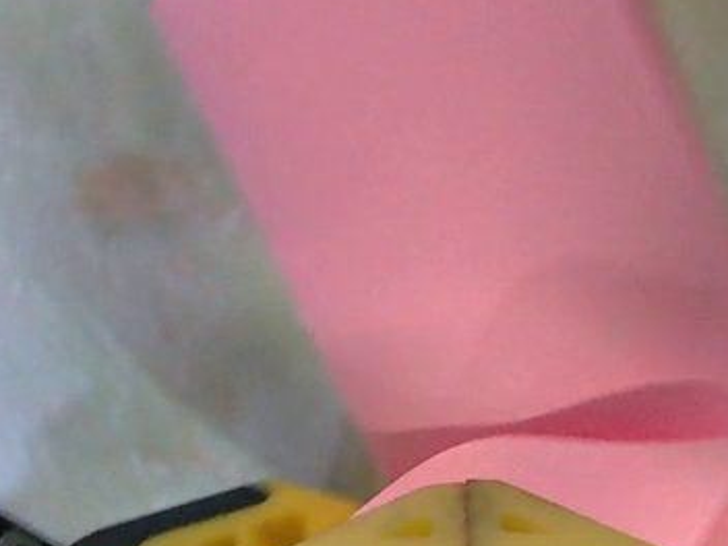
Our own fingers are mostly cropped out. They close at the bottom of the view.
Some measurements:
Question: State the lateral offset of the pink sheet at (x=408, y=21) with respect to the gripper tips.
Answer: 9 millimeters left

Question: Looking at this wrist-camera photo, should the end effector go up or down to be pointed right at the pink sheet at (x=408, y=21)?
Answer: Up

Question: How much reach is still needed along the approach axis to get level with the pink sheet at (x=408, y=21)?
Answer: Approximately 56 millimeters

